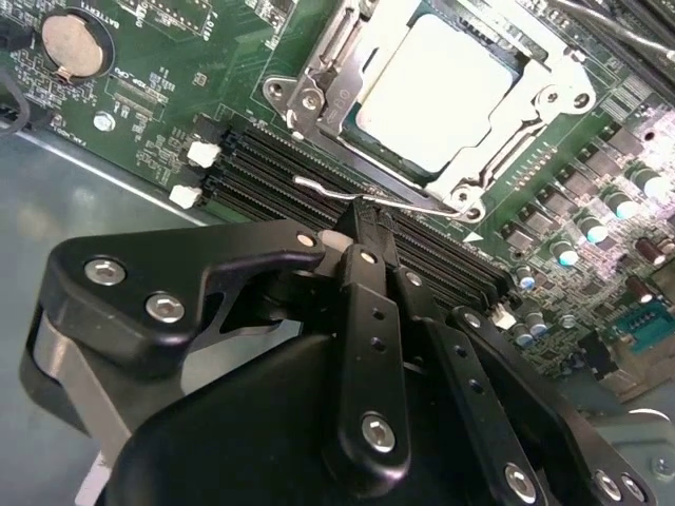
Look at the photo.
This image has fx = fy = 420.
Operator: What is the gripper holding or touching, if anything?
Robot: The thin metal lever by the CPU socket
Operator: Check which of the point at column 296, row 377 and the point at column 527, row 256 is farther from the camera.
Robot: That would be the point at column 527, row 256.
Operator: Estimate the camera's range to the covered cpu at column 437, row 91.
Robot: Roughly 14.1 cm.
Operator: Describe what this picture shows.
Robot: A black robotic gripper reaches over a green computer motherboard with a CPU socket, black memory slots and a round coin battery.
